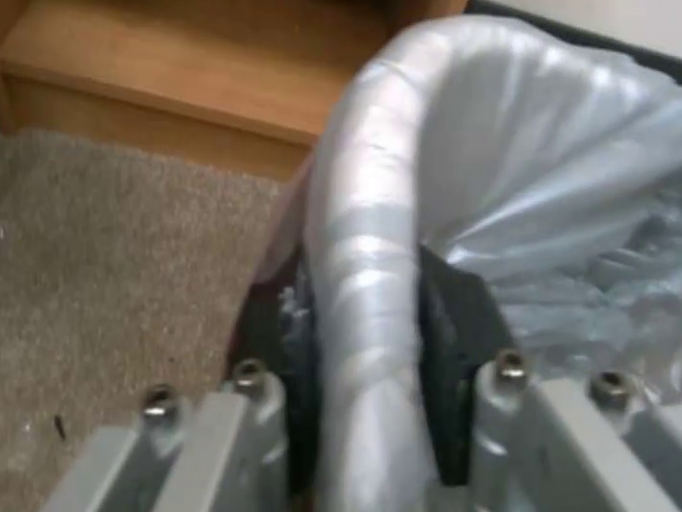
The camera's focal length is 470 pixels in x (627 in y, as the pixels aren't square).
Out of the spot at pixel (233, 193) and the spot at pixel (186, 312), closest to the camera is the spot at pixel (186, 312).
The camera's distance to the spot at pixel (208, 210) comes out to 47 cm.
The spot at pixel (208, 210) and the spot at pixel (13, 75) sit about 20 cm from each other.
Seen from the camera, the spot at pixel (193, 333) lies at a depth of 41 cm.
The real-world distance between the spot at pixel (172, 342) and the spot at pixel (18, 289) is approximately 13 cm.
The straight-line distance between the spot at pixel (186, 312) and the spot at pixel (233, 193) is 11 cm.
